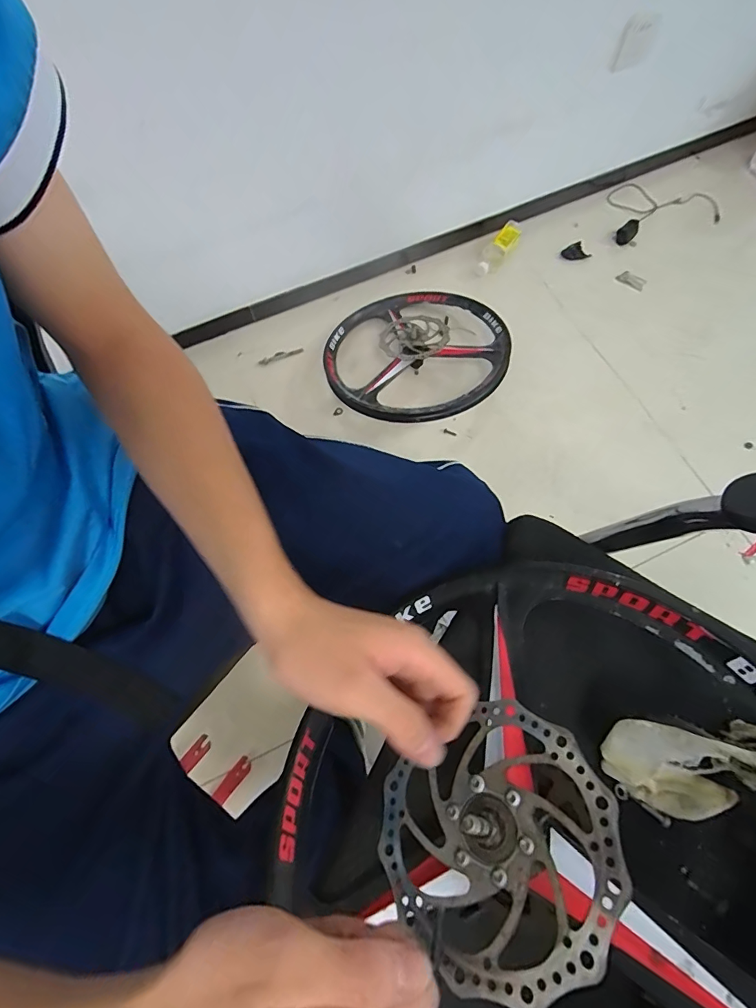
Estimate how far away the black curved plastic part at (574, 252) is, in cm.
120.6
